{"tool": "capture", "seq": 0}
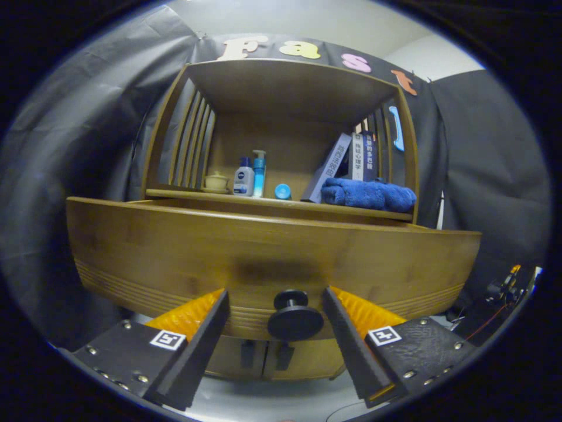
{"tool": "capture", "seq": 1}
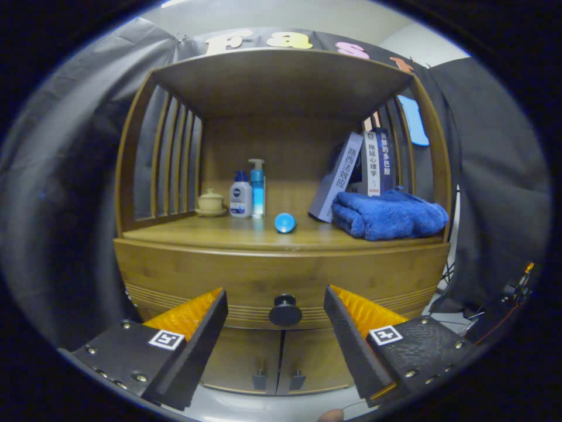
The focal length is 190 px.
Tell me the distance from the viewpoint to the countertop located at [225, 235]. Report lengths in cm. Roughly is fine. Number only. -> 28
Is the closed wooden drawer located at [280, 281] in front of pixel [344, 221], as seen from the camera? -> yes
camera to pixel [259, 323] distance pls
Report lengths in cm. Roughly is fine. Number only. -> 21
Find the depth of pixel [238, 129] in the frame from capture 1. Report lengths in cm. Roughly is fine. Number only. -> 56
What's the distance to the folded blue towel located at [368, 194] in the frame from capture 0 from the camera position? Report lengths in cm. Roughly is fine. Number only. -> 31
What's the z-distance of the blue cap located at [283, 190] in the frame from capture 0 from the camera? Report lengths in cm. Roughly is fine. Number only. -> 38
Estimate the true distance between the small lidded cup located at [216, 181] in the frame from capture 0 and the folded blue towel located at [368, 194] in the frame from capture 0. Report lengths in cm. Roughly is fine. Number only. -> 42
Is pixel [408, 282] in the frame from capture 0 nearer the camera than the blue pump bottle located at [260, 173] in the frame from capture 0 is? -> yes
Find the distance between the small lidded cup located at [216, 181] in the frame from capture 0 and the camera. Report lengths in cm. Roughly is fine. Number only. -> 54
